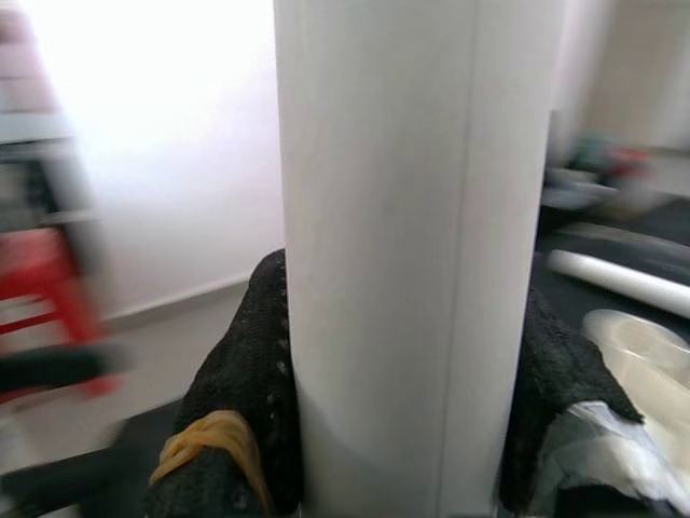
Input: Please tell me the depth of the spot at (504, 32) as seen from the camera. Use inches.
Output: 2 inches or so.
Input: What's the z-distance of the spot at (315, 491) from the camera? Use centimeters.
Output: I'd say 6 centimeters.
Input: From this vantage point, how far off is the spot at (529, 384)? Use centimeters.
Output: It's about 6 centimeters away.
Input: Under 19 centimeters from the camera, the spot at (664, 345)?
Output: no
